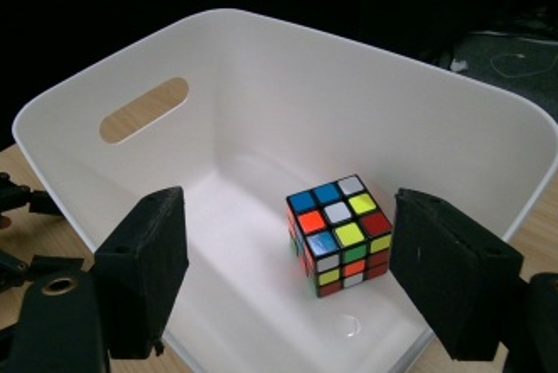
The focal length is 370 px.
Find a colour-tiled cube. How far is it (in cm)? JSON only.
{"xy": [339, 225], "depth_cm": 24.2}
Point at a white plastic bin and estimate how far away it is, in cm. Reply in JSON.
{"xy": [307, 110], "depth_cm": 28.5}
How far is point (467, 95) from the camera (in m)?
0.186
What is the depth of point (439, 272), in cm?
8.0
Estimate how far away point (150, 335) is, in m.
0.074
